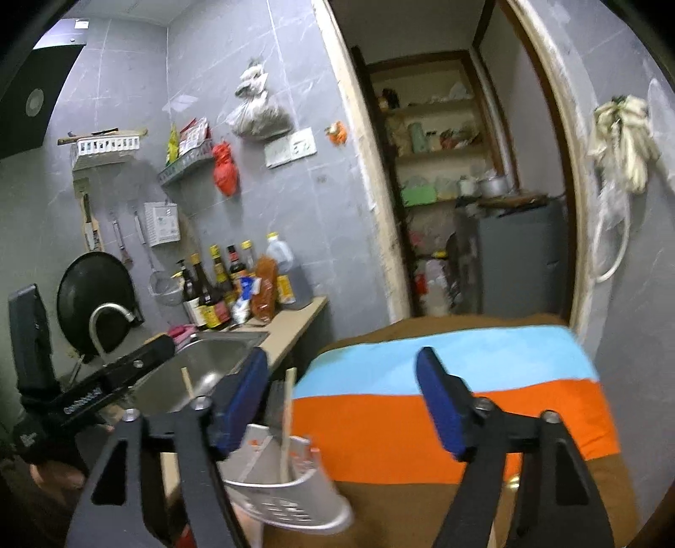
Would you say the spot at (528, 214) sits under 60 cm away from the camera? No.
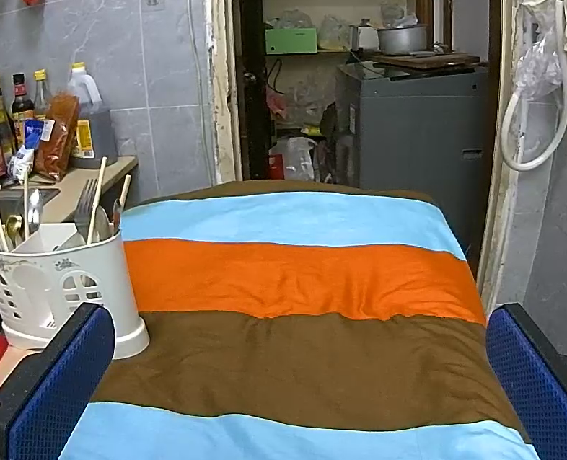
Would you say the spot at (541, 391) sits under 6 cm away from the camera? No.
